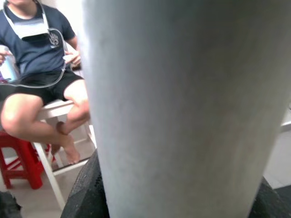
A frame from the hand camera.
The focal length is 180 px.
> camera distance: the person at (36, 54) less than the leg at (27, 116)?
No.
> Camera distance of the surface at (243, 151) in centimeters?
5.2cm.
> Estimate, in the real 3D scene, the distance from the leg at (27, 116) to the person at (36, 54). Give it in centimeters.
37.9cm.
